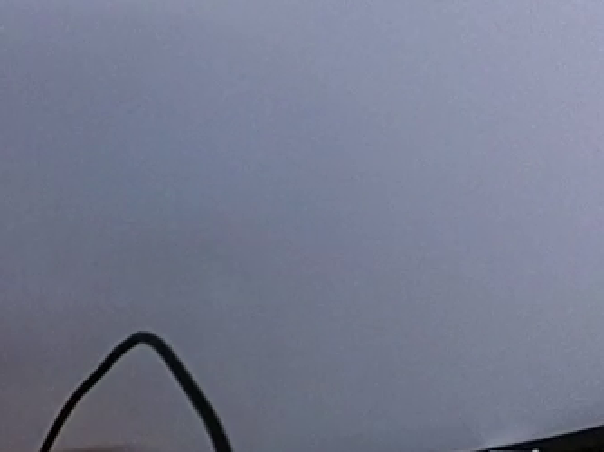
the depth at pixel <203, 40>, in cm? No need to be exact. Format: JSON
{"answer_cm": 18}
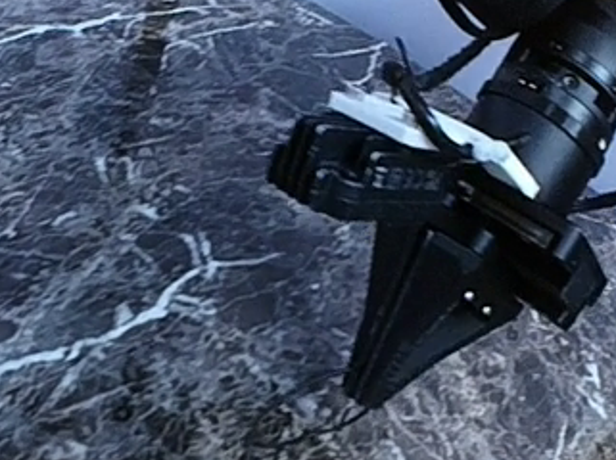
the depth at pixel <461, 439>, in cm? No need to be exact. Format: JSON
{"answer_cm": 32}
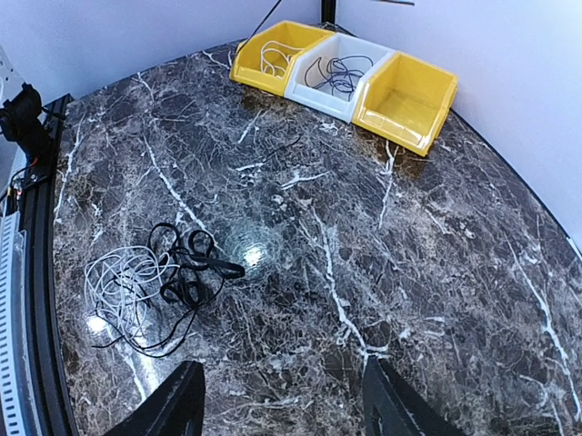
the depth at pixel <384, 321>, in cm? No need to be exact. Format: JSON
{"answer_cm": 31}
